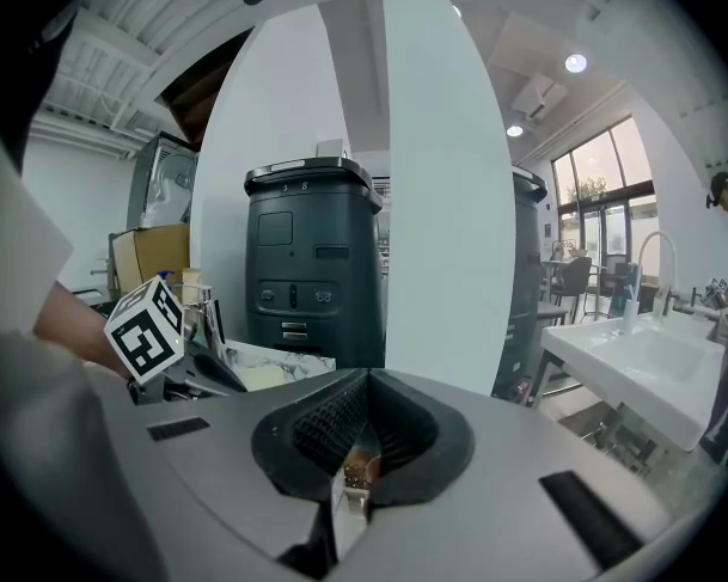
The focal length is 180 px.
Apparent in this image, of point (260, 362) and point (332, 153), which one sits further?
point (332, 153)

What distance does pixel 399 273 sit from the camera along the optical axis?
268 mm

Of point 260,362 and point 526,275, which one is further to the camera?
point 526,275

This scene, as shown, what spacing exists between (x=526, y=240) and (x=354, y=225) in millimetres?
674

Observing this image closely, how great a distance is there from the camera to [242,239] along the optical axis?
32.08 inches

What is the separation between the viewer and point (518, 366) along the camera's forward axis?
637mm

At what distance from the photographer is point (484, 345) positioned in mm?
269

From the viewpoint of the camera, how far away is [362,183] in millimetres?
602

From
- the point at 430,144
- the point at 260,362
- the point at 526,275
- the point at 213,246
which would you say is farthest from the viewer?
the point at 213,246

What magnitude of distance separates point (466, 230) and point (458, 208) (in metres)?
0.035

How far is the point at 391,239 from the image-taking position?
0.853 ft

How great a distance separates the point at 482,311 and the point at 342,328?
0.485 m

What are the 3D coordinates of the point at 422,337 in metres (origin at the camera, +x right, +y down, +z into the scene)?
(0.095, 0.076, 0.282)

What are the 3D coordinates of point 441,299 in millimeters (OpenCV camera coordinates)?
(120, 14, 265)

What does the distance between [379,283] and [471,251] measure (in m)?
0.511

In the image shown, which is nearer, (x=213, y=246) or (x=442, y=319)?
(x=442, y=319)

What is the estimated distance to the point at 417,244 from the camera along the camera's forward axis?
25.5 cm

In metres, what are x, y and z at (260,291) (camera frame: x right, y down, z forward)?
(-0.408, 0.003, 0.657)

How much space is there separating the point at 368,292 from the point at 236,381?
52.4 cm

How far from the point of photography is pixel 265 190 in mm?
596

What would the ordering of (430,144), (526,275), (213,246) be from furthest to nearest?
1. (213,246)
2. (526,275)
3. (430,144)

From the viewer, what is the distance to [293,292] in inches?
25.10

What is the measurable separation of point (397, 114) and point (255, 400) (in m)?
0.381
